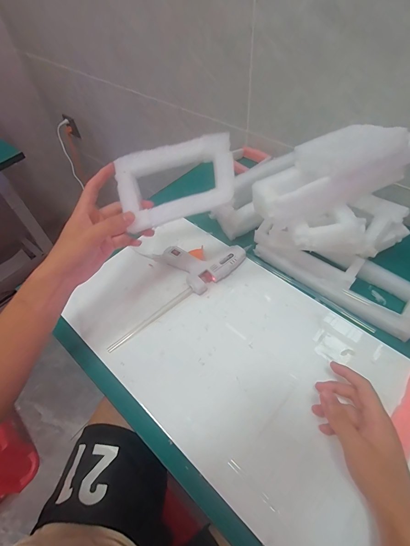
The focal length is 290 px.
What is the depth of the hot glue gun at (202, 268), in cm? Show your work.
Edge pixels: (146, 256), (246, 256)
Real size ≈ 18.3 cm
Size in the image = 246 − 146 = 100 px
Distance from the camera = focal length × real size / size in the image = 290 × 18.3 / 100 = 53.1 cm
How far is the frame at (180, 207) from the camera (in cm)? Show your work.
Edge pixels: (119, 197), (233, 168)
Real size ≈ 15.4 cm
Size in the image = √((233 − 119)² + (197 − 168)²) = 118 px
Distance from the camera = focal length × real size / size in the image = 290 × 15.4 / 118 = 37.8 cm
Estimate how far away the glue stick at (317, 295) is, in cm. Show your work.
Edge pixels: (254, 258), (375, 333)
Real size ≈ 24.9 cm
Size in the image = √((375 − 254)² + (333 − 258)²) = 142 px
Distance from the camera = focal length × real size / size in the image = 290 × 24.9 / 142 = 50.9 cm
